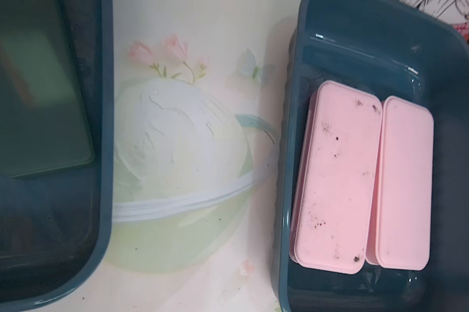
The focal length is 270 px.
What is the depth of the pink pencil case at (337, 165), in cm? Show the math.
Actual span ≈ 20.3 cm
Opposite edges: (324, 269), (347, 86)
Apparent span = sqrt((347 - 324)^2 + (269 - 86)^2) = 184 px
Depth = focal length * actual span / apparent span = 270 * 20.3 / 184 = 29.8 cm
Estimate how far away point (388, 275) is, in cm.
35.2
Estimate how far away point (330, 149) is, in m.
0.305
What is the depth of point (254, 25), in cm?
32.4
